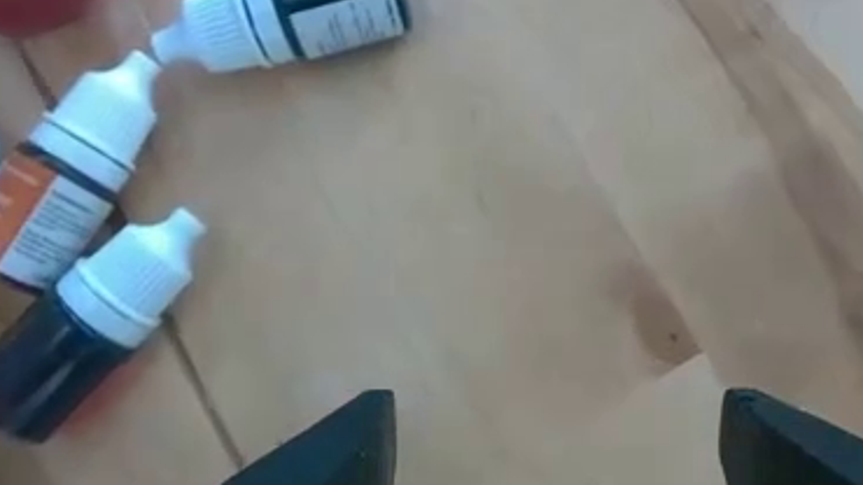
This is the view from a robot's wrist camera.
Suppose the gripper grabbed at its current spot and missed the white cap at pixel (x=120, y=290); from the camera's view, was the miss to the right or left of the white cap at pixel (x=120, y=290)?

Right.

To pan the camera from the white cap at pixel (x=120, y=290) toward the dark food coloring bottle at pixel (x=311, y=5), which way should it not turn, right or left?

Left.

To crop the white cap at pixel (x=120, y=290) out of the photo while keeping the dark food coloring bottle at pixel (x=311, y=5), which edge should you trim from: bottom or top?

Bottom.

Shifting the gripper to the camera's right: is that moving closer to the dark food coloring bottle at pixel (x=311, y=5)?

No.

